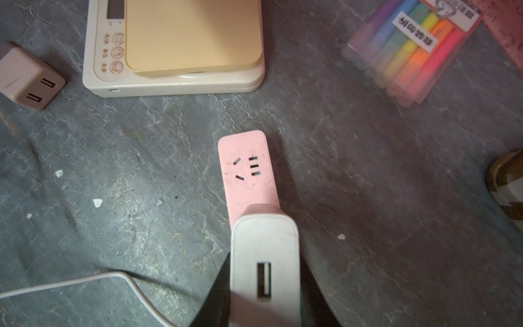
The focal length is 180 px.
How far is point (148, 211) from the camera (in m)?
0.179
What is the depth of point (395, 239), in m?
0.183
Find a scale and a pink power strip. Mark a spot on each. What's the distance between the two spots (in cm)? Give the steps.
Scale: at (197, 52), depth ≈ 16.7 cm
Pink power strip: at (248, 175), depth ≈ 16.0 cm
Difference in the image plane ≈ 11.4 cm
Depth difference = 16.7 - 16.0 = 0.7 cm
Distance = √(difference in the image plane² + depth difference²) = √(11.4² + 0.7²) = 11.4 cm
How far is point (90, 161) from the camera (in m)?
0.184
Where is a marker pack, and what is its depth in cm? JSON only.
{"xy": [404, 47], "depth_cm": 19.8}
